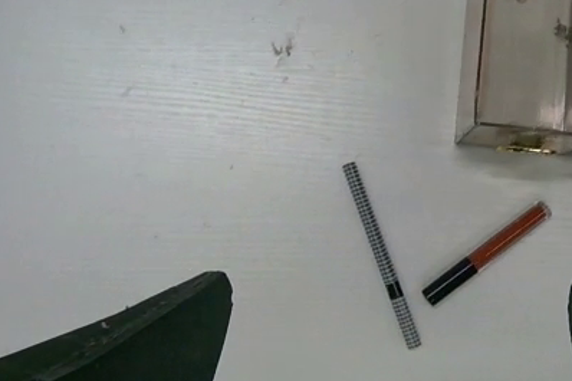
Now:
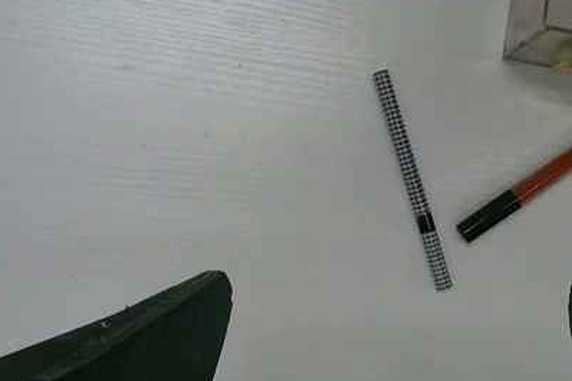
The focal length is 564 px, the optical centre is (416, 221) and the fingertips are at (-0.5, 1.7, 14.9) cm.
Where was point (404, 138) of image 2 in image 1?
[372, 218]
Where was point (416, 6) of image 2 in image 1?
[377, 107]
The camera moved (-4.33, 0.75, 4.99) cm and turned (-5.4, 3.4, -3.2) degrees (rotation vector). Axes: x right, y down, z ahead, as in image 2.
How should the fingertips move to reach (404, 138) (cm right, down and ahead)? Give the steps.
In image 1: (372, 218)
Lens distortion: small
Without the rotation = (372, 218) rotated by (5.4, -3.4, 3.2) degrees = (340, 161)
Parallax in x = 340 − 404 = -64 px
Pixels from centre = 340 − 416 = -76 px
Depth = (focal length × move right − pixels from centre × move ahead) / parallax = (564 × (-4.33) − (-76) × 4.99) / (-64) = (-2442.12 − (-379.24)) / (-64) = -2062.88 / (-64) = 32.2 cm
Right of the camera = (x − centre x) × depth / focal length = (404 − 416) × 32.2 / 564 = -0.7 cm
Down from the camera = (y − centre y) × depth / focal length = (138 − 221) × 32.2 / 564 = -4.7 cm
From the fingertips = (right, down, depth) − fingertips = (-0.7, -4.7, 32.2) − (-0.5, 1.7, 14.9) = (-0.2, -6.4, 17.3) cm
Would closing now pinch that exact spot? no
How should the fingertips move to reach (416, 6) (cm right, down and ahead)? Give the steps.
In image 1: (377, 107)
Lens distortion: small
Without the rotation = (377, 107) rotated by (5.4, -3.4, 3.2) degrees = (350, 47)
Parallax in x = 350 − 416 = -66 px
Pixels from centre = 350 − 416 = -66 px
Depth = (focal length × move right − pixels from centre × move ahead) / parallax = (564 × (-4.33) − (-66) × 4.99) / (-66) = (-2442.12 − (-329.34)) / (-66) = -2112.78 / (-66) = 32.0 cm
Right of the camera = (x − centre x) × depth / focal length = (416 − 416) × 32.0 / 564 = 0.0 cm
Down from the camera = (y − centre y) × depth / focal length = (6 − 221) × 32.0 / 564 = -12.2 cm
From the fingertips = (right, down, depth) − fingertips = (0.0, -12.2, 32.0) − (-0.5, 1.7, 14.9) = (0.5, -13.9, 17.1) cm
Would closing now pinch that exact spot? no
